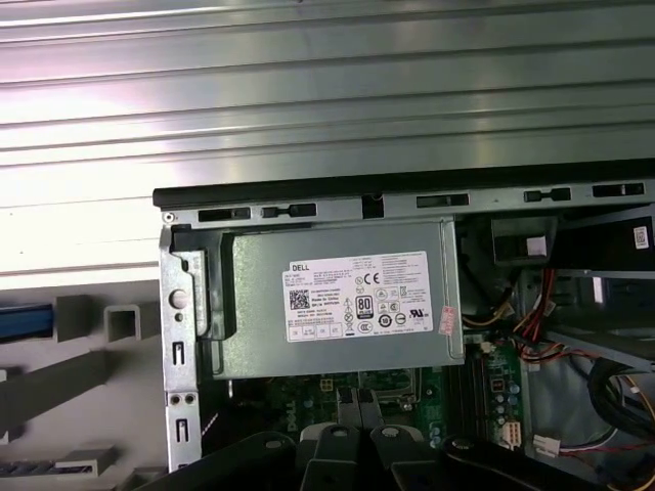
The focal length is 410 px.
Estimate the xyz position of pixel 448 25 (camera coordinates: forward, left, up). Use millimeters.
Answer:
(385, -116, 217)

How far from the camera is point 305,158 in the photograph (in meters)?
0.381

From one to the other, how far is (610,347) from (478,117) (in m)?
0.230

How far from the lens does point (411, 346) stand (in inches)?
8.43

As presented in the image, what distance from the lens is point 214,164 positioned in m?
0.380

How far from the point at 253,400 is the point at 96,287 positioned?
0.193m

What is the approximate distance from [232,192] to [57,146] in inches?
11.09

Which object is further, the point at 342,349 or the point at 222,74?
the point at 222,74

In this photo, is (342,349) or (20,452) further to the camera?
(20,452)

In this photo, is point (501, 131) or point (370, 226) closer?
point (370, 226)

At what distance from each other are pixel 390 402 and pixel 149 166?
0.308m

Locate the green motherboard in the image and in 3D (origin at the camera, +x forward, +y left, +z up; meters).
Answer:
[307, 394], at (0.350, 0.017, -0.124)

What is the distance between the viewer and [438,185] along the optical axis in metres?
0.207

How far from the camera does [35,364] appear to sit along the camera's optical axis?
366mm

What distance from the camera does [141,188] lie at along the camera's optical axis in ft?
1.247

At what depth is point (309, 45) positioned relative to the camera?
1.261 feet

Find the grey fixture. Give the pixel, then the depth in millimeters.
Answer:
[112,322], 333 millimeters

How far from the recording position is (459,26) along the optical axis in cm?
38.5

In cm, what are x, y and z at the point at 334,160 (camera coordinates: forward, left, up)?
(38.0, -0.6, 8.5)
